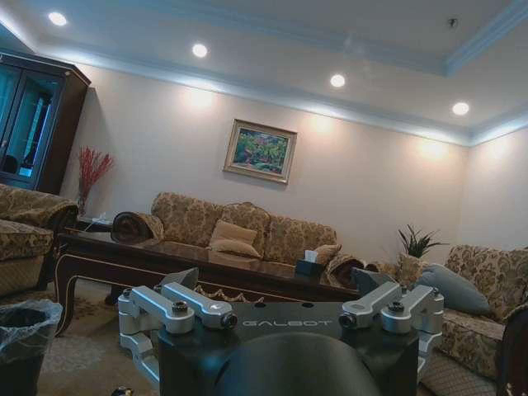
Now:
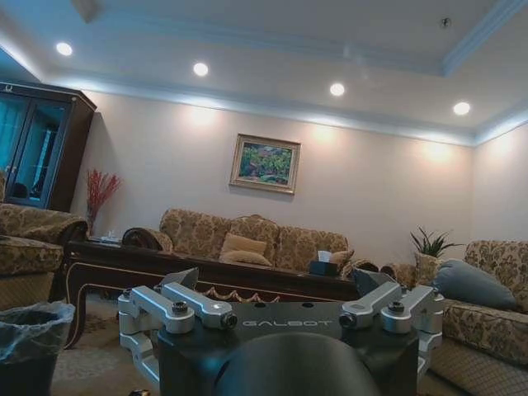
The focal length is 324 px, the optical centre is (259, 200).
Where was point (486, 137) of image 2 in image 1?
[483, 138]
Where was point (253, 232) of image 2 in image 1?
[244, 220]
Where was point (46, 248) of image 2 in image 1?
[36, 234]
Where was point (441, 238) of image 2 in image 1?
[428, 237]
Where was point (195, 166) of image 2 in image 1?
[190, 149]
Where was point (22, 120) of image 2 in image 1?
[13, 91]
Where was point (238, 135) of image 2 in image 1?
[235, 121]
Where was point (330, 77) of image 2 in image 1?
[330, 68]
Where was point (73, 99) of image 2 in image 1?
[67, 73]
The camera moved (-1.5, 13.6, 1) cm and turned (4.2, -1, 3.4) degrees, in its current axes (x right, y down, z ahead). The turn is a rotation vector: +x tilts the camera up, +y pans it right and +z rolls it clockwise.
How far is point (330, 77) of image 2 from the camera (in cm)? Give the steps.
Same point in image 1: (330, 68)
Lens distortion: small
Corrected for the turn = (330, 68) rotated by (-4.2, 1, -3.4) degrees = (327, 90)
Parallax in y = 90 - 77 = 13 px
Pixels from centre = 90 - 200 = -110 px
Depth = (focal length * move down - pixels from centre * move ahead) / parallax = (324 * 13.6 - (-110) * 1) / 13 = (4406.4 - (-110)) / 13 = 4516.4 / 13 = 347.4 cm
